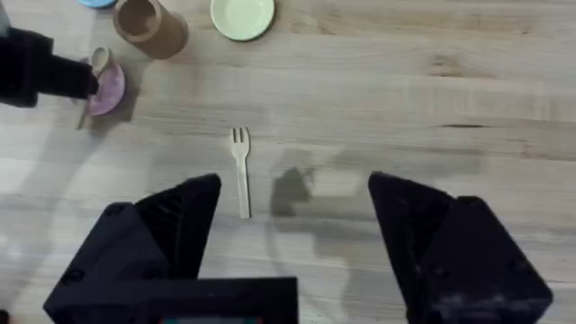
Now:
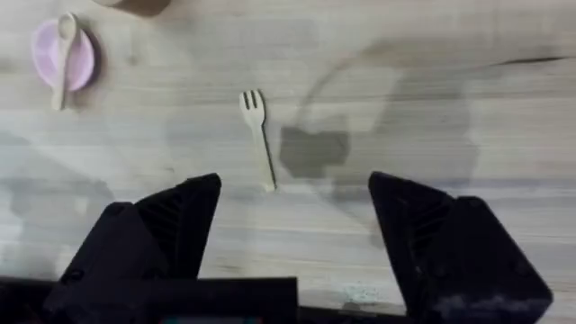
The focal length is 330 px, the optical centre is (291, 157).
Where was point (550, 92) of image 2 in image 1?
[476, 151]
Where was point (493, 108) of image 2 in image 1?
[435, 160]
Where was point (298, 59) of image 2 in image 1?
[282, 107]
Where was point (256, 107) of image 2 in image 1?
[242, 141]
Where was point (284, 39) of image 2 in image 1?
[273, 90]
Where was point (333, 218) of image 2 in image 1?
[299, 248]
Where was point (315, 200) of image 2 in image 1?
[284, 229]
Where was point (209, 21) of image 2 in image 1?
[212, 69]
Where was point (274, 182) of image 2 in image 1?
[250, 210]
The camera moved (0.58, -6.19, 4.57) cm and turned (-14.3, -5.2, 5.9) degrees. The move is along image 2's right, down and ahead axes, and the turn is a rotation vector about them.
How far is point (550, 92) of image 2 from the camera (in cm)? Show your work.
In image 1: (476, 151)
Lens distortion: small
Without the rotation = (476, 151) rotated by (14.3, 5.2, -5.9) degrees = (521, 40)
Shift in y = 40 - 92 = -52 px
Pixels from centre = 40 - 157 = -117 px
Depth = (focal length * move down - pixels from centre * move ahead) / shift = (330 * (-6.19) - (-117) * 4.57) / (-52) = (-2042.7 - (-534.69)) / (-52) = -1508.01 / (-52) = 29.0 cm
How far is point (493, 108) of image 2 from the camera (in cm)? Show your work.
In image 1: (435, 160)
Lens distortion: small
Without the rotation = (435, 160) rotated by (14.3, 5.2, -5.9) degrees = (473, 56)
Shift in y = 56 - 108 = -52 px
Pixels from centre = 56 - 157 = -101 px
Depth = (focal length * move down - pixels from centre * move ahead) / shift = (330 * (-6.19) - (-101) * 4.57) / (-52) = (-2042.7 - (-461.57)) / (-52) = -1581.13 / (-52) = 30.4 cm
